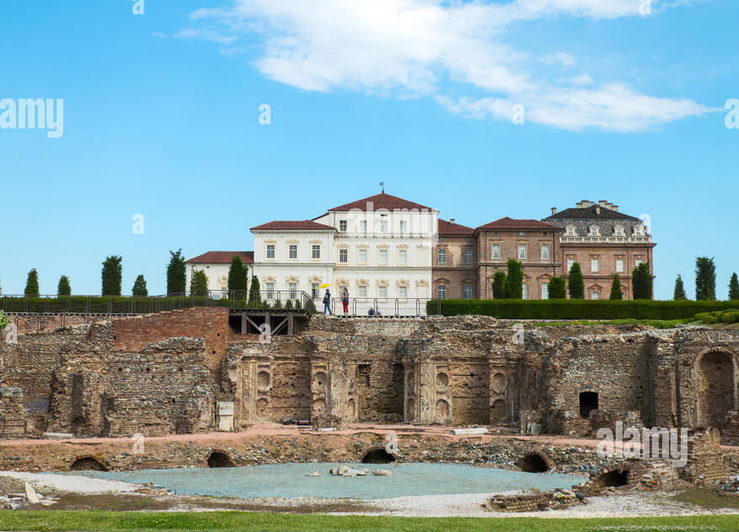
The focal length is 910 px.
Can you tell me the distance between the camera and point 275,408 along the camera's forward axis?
47.6 metres

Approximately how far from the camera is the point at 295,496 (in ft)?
78.6

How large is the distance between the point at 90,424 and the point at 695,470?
2333 cm

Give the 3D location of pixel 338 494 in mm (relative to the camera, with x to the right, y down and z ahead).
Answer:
(-823, 6050, 24240)

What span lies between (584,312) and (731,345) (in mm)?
28012

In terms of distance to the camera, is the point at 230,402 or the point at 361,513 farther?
the point at 230,402

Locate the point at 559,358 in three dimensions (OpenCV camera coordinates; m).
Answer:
(8.87, 4.32, 42.45)

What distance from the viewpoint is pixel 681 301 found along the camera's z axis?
232 feet

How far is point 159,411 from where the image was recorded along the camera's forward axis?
123 ft

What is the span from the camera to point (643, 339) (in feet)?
141

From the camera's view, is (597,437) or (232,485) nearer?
(232,485)

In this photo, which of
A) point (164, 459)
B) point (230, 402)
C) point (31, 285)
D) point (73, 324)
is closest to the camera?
point (164, 459)

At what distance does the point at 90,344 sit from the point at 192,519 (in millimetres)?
24915

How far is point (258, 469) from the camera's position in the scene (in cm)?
3069

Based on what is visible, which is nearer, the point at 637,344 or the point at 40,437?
the point at 40,437

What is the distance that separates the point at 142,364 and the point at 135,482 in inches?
497

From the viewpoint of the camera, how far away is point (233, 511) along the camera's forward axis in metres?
19.5

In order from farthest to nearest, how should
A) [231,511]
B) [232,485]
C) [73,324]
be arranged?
[73,324], [232,485], [231,511]

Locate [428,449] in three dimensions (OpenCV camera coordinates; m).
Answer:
(2.32, 7.21, 35.84)

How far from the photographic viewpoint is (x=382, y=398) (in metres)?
49.5

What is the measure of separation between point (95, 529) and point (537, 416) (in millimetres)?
27231

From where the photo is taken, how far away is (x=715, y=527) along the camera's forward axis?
16290mm

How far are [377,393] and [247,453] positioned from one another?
55.5 feet
